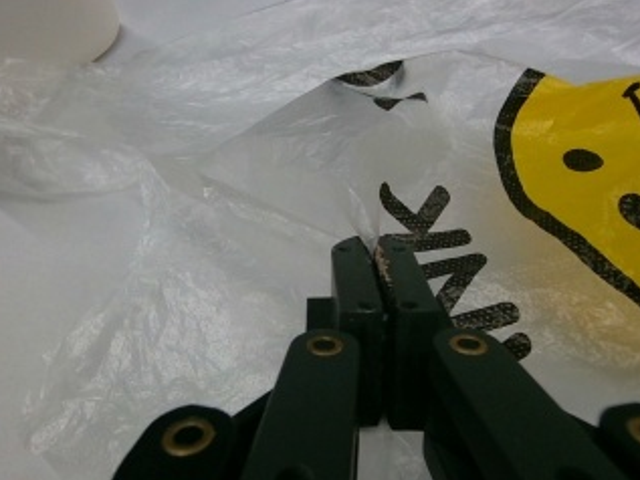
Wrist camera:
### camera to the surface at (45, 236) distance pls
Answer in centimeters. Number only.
19.3

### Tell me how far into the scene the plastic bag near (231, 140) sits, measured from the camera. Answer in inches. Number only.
8.0

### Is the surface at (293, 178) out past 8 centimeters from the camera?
yes

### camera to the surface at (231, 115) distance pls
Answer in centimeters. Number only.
21.6

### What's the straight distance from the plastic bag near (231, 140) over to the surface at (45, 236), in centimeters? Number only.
9.2

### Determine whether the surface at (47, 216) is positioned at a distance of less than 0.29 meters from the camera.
yes

